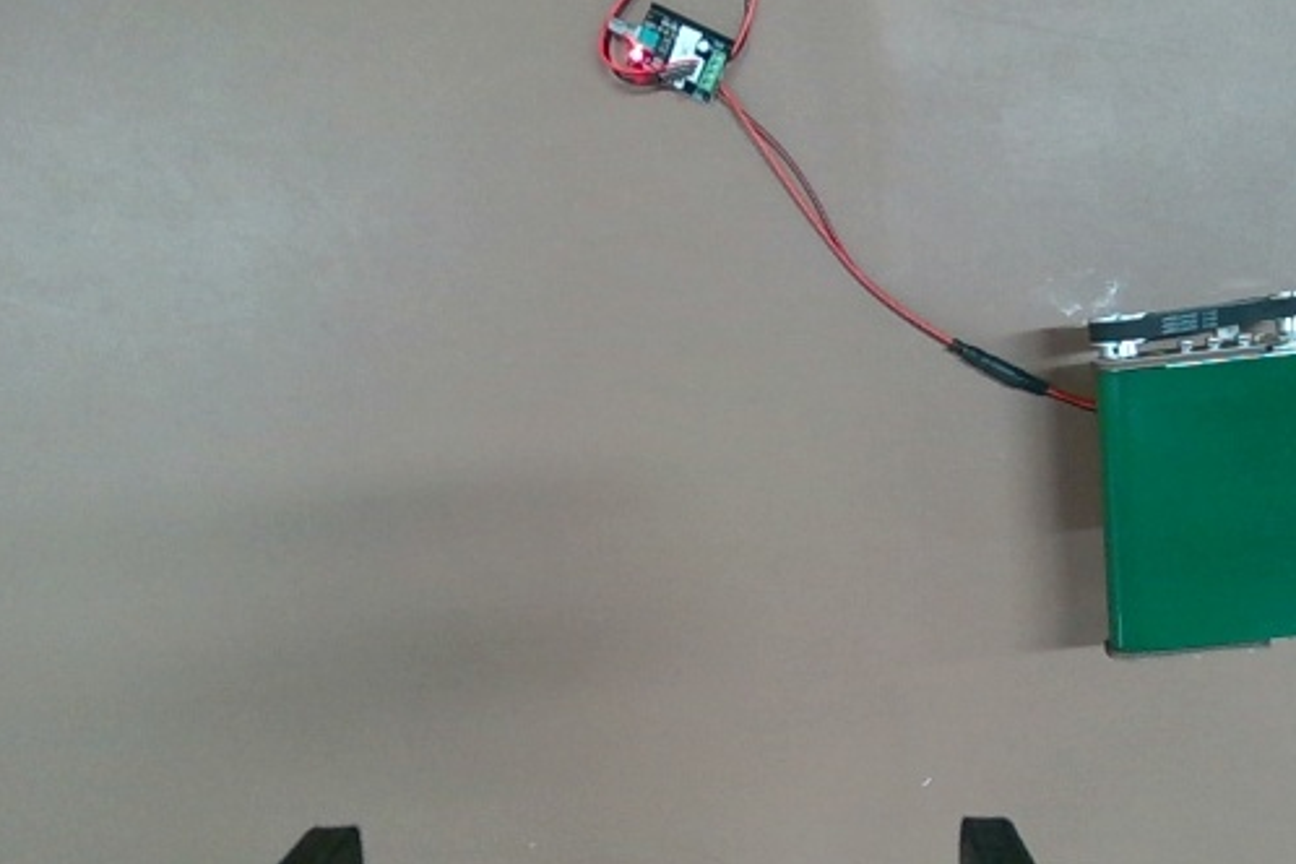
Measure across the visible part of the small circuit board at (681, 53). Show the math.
Real size ≈ 5.0 cm
Edge pixels: (637, 32), (721, 73)
Size in pixels = √((721 − 637)² + (73 − 32)²) = 93 px
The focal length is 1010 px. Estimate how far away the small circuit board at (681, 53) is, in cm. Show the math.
Distance from the camera = focal length × real size / size in pixels = 1010 × 5.0 / 93 = 54.3 cm
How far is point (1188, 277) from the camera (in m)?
0.556
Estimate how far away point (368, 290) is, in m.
0.572
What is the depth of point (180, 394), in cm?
58.6
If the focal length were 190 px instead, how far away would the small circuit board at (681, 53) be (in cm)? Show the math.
Distance from the camera = focal length × real size / size in pixels = 190 × 5.0 / 93 = 10.2 cm
